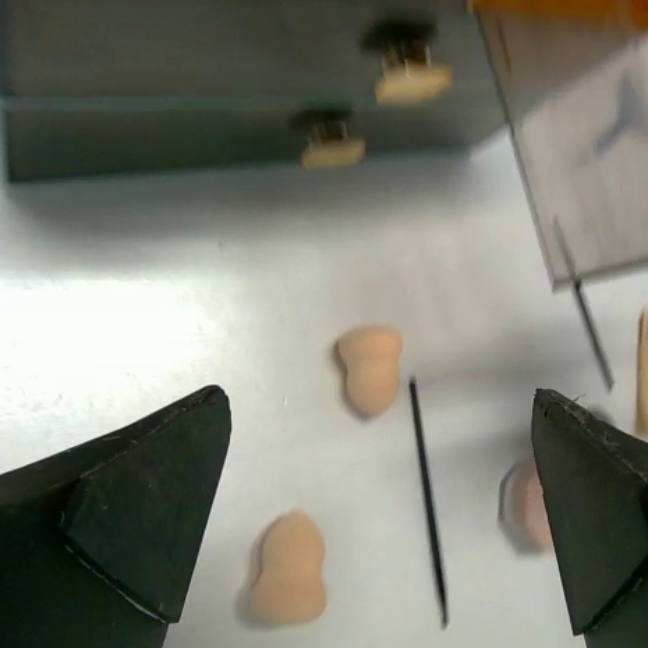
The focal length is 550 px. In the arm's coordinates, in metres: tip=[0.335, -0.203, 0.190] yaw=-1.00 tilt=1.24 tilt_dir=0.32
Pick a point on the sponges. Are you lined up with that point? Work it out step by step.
Sponges: pixel (290, 585)
Going straight down, the gripper lands at: (195, 444)
Gap right in the picture ≈ 0.046 m
Gap up in the picture ≈ -0.070 m
Picture right, in the arm's axes = (cos(yaw), sin(yaw)) = (cos(-1.00), sin(-1.00)) = (0.540, -0.841)
Picture up, in the arm's axes = (-sin(yaw), cos(yaw)) = (0.841, 0.540)
Move = gap right × picture right + gap up × picture up = 0.046 × (0.540, -0.841) + (-0.070) × (0.841, 0.540) = (-0.034, -0.076) m
New position = tip + move = (0.335, -0.203) + (-0.034, -0.076) = (0.301, -0.279) m
Distance to move = √((-0.034)² + (-0.076)²) = 0.083 m
Lined up (within 0.02 m)? 0.083 ≥ 0.02, so no
